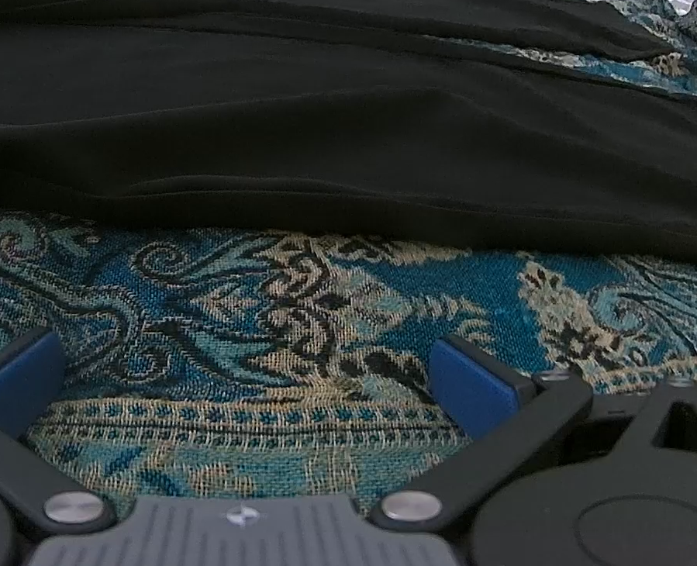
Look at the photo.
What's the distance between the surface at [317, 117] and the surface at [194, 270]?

roughly 0.091 meters

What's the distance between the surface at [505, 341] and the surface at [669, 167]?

roughly 0.185 meters

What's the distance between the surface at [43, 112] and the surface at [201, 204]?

roughly 0.103 meters

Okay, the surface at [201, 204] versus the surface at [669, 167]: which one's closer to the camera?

the surface at [201, 204]

